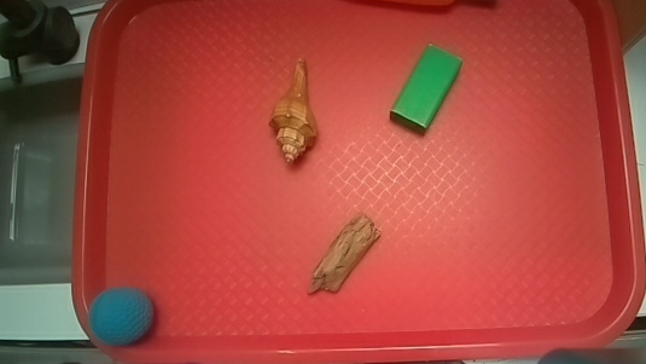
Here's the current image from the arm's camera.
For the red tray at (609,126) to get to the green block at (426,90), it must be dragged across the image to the left.
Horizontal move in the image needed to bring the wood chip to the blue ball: left.
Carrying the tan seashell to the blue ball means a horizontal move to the left in the frame.
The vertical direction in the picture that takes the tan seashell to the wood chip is down.
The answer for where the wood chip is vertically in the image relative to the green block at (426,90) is down.
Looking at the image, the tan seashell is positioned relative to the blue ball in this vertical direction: up.
